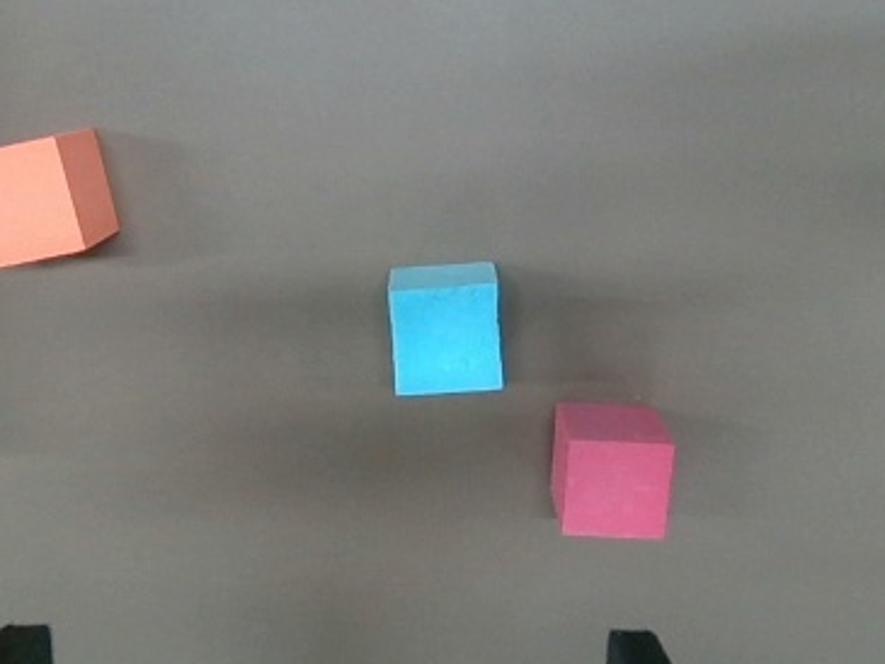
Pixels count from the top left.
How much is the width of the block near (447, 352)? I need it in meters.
0.058 m.

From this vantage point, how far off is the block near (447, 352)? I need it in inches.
20.0 in.

